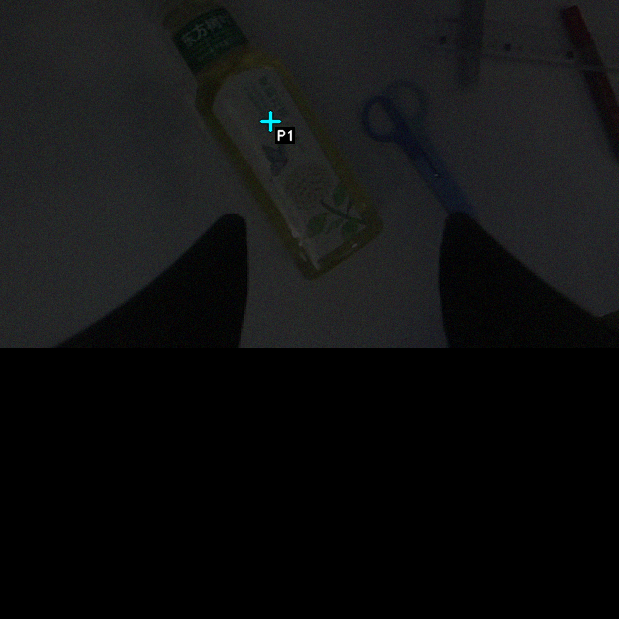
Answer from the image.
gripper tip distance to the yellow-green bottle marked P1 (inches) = 7.3
